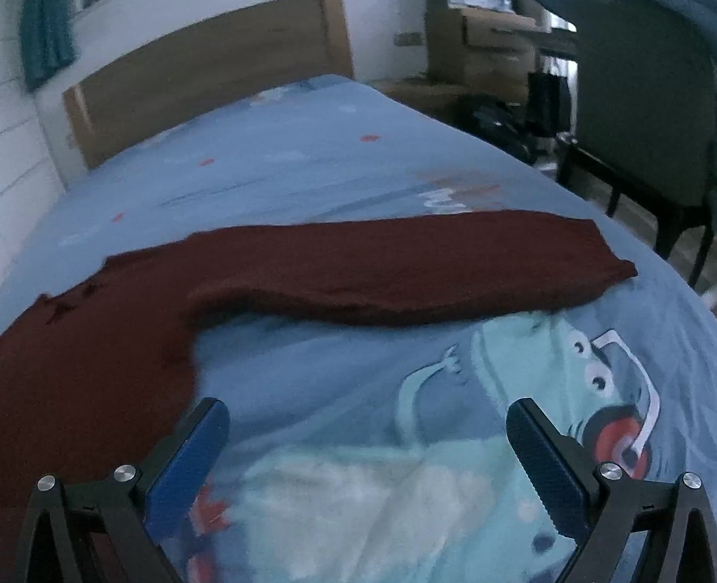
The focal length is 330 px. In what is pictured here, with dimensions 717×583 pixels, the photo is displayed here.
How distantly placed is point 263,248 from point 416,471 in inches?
9.85

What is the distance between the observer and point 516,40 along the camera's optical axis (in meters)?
1.139

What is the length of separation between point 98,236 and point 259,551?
598 mm

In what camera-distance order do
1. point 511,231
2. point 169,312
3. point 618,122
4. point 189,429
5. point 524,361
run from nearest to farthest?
point 189,429
point 524,361
point 169,312
point 511,231
point 618,122

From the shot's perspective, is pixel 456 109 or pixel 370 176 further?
pixel 456 109

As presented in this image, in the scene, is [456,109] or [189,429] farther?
[456,109]

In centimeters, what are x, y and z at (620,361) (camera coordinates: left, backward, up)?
(-20.7, -20.0, -5.4)

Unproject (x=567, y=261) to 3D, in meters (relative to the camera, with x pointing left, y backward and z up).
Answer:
(-0.203, -0.279, 0.031)

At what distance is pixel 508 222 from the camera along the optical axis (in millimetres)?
330

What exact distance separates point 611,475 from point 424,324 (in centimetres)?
20.5

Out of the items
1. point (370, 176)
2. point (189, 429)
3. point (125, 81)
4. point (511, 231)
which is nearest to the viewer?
point (189, 429)

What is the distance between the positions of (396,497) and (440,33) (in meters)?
1.886

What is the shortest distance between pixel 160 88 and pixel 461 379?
1.818 metres

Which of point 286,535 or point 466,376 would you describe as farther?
point 466,376

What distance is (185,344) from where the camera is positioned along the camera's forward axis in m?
0.252

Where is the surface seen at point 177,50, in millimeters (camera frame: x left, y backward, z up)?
(902, -1136, 1184)

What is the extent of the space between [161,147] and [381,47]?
1.253m

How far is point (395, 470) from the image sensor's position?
7.13 inches

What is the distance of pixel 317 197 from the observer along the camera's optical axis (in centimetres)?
40.0

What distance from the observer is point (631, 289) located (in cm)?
24.8

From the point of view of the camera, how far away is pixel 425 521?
0.155 meters

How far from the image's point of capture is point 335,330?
0.874ft

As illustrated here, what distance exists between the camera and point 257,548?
0.150 meters
